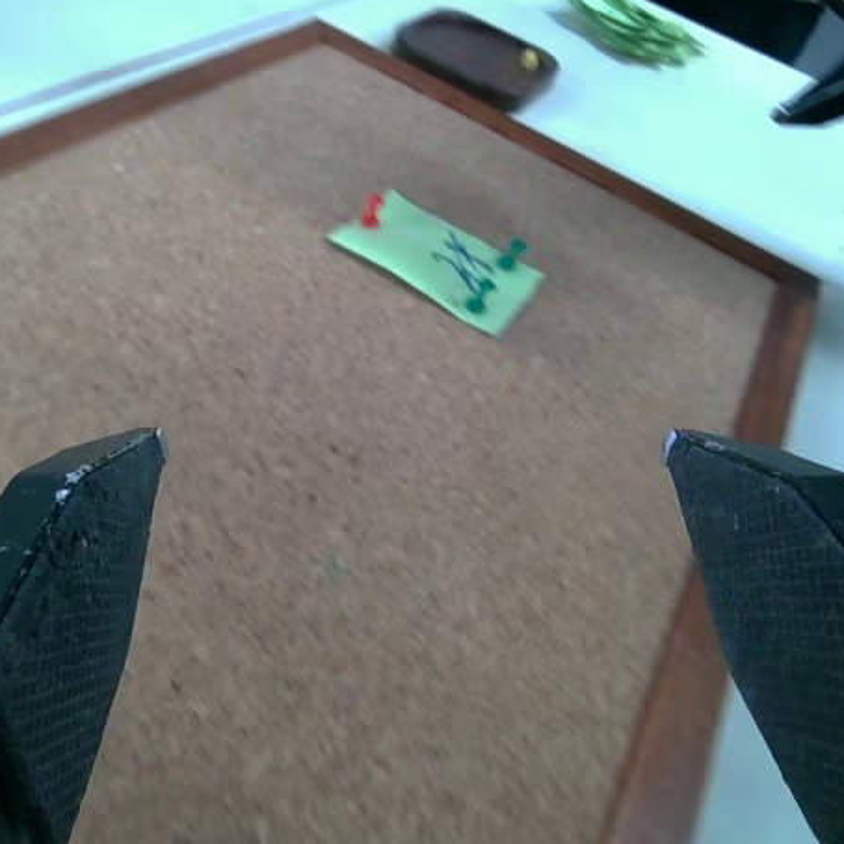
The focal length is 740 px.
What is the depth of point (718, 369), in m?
0.283
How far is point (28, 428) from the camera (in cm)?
18.9
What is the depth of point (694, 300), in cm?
31.0
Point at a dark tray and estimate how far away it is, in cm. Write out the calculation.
Position in the image: (478, 60)
Edges: (408, 22), (544, 91)
Apparent size = sqrt((544 - 408)^2 + (91 - 22)^2) = 153 px
Physical size: about 8.8 cm
Distance = focal length * physical size / apparent size = 740 * 8.8 / 153 = 42.6 cm
